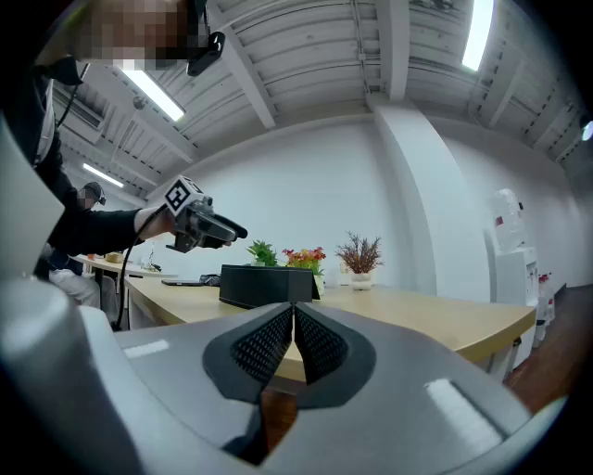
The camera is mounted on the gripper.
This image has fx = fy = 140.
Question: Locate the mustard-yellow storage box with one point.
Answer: can't see any mustard-yellow storage box

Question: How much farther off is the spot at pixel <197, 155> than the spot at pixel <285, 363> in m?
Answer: 1.84 m

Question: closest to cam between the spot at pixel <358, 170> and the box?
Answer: the box

